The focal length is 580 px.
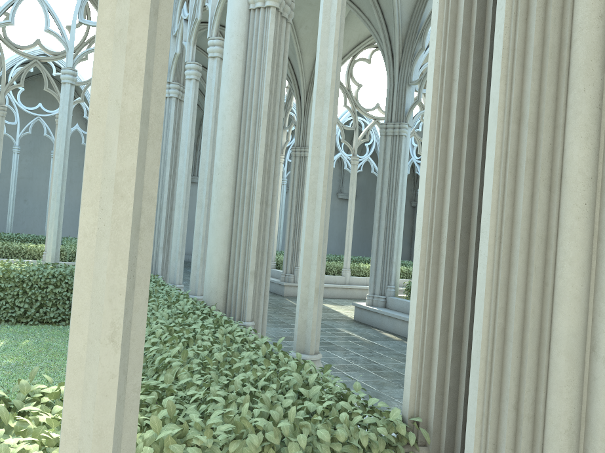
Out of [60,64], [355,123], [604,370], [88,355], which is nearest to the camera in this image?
[88,355]

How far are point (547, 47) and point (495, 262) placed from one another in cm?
80

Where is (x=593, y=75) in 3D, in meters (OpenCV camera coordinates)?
(1.03, -0.53, 2.07)

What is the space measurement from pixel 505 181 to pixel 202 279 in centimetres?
558

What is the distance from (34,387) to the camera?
2416 millimetres

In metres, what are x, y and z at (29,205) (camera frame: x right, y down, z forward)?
(-11.73, -0.89, 24.73)

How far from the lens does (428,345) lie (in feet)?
8.22

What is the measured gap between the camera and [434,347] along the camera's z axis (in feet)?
8.21

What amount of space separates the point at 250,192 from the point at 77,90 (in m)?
21.7

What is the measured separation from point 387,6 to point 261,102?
23.2ft

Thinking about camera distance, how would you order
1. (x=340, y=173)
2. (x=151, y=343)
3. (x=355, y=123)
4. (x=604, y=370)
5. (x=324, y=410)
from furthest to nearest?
(x=340, y=173) → (x=355, y=123) → (x=151, y=343) → (x=324, y=410) → (x=604, y=370)

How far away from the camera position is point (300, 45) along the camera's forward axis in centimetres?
1523

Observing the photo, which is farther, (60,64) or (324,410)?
(60,64)

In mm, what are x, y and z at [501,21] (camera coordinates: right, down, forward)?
(742, -763, 2173)

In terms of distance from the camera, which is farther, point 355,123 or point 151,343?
point 355,123

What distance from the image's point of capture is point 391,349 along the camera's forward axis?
9.11 meters

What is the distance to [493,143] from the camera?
2.16 meters

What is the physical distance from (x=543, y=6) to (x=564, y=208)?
744 millimetres

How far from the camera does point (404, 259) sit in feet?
107

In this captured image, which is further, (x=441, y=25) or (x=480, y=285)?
(x=441, y=25)

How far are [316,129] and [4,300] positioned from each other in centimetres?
599

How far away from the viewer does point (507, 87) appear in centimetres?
215

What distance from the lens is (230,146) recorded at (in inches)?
221
